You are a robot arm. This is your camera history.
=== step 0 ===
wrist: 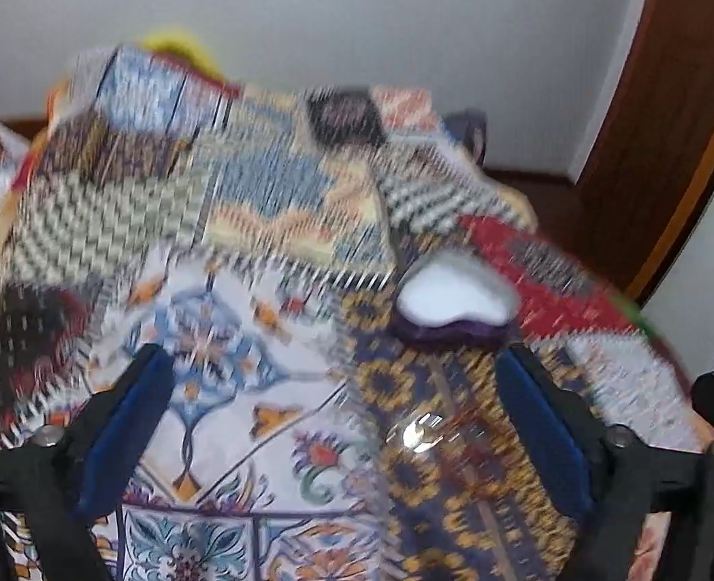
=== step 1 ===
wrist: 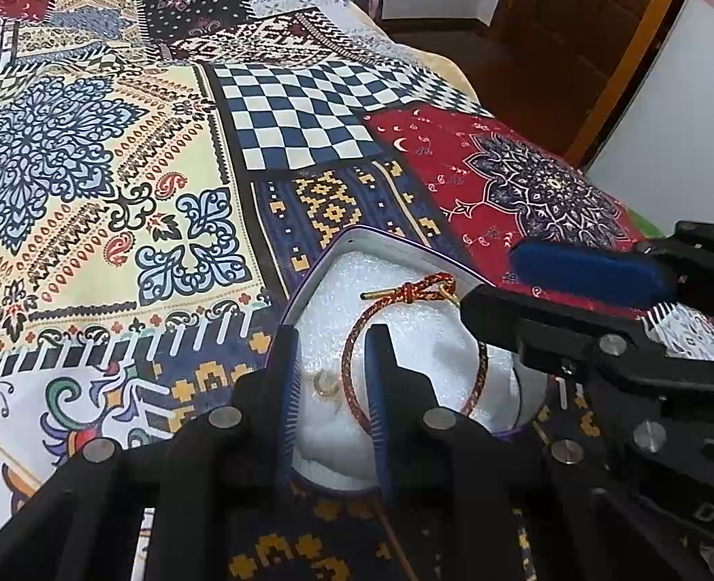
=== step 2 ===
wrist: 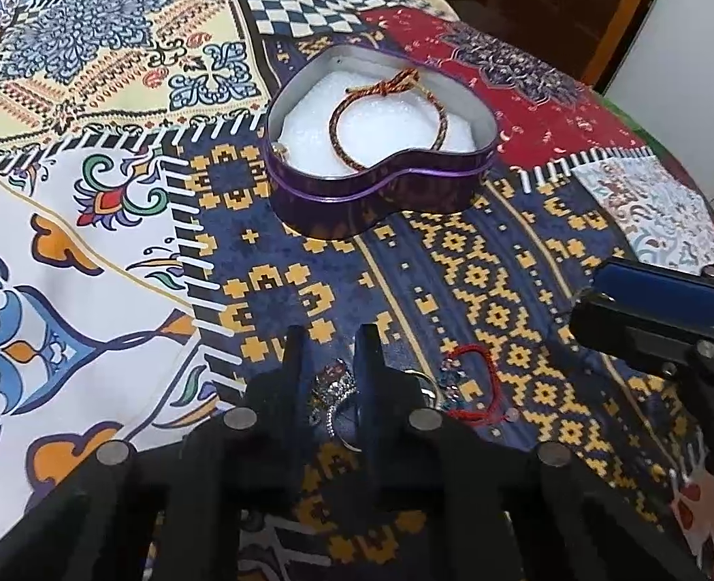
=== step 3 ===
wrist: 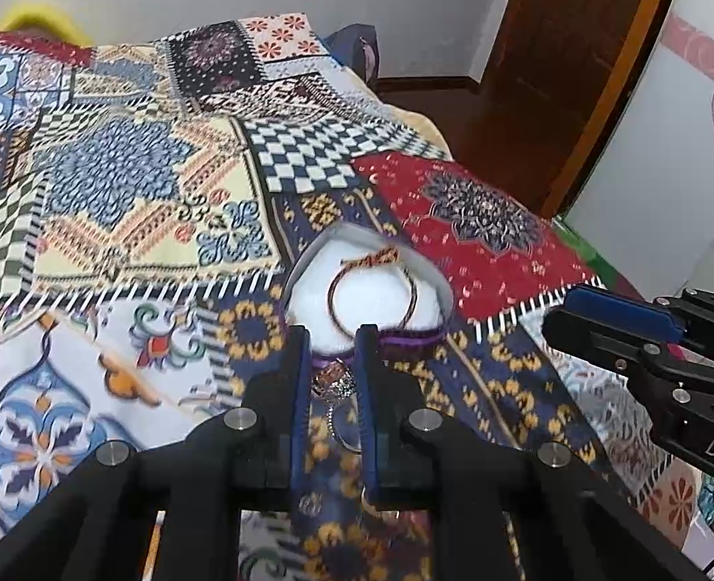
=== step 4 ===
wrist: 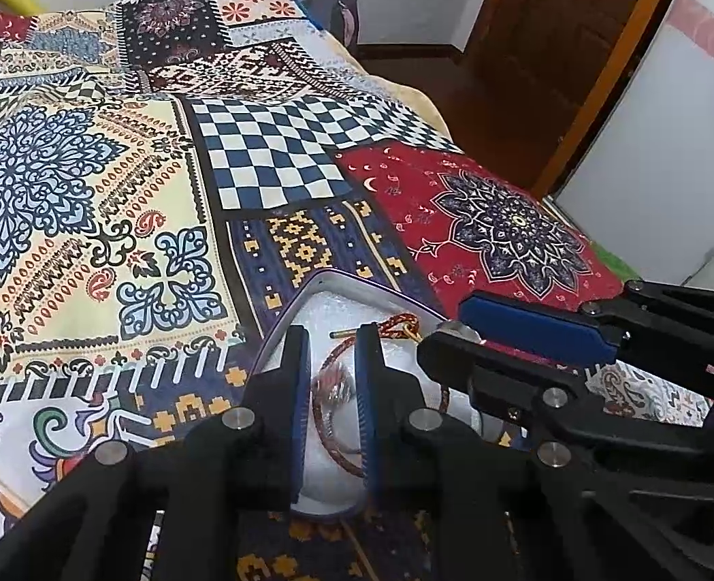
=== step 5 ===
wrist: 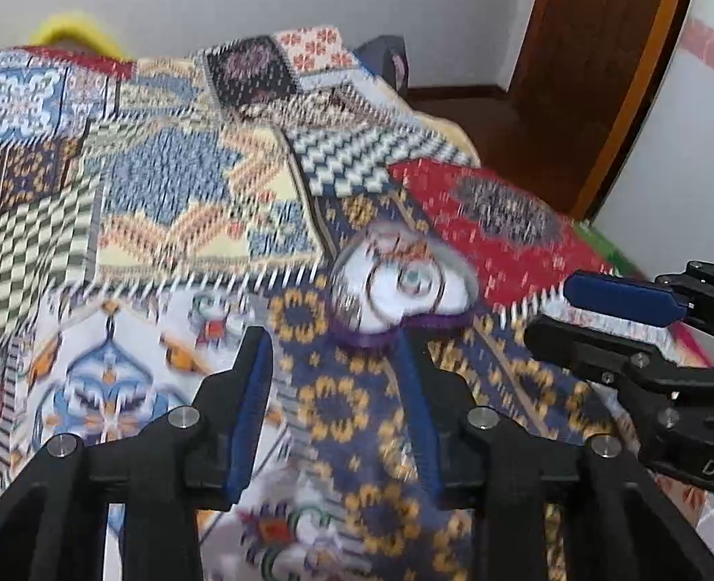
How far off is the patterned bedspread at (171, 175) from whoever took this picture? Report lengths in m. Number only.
0.32
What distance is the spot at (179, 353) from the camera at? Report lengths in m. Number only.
0.23
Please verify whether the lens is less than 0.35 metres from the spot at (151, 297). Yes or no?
yes
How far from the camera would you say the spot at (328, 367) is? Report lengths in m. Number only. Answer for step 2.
0.14
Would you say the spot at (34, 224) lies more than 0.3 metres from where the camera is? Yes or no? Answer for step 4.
no
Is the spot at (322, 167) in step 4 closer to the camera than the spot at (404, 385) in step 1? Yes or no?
no
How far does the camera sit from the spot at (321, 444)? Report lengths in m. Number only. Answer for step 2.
0.12
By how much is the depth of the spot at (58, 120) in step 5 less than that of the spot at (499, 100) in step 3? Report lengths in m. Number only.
1.49
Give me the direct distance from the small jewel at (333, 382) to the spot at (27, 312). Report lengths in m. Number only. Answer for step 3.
0.18
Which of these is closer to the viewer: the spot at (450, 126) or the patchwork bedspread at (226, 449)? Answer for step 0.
patchwork bedspread at (226, 449)
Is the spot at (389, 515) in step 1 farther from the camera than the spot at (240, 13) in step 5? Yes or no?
no
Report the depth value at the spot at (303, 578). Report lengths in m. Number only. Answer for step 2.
0.09
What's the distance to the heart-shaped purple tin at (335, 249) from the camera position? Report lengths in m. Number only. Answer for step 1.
0.16
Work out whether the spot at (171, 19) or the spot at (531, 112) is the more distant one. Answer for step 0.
spot at (531, 112)
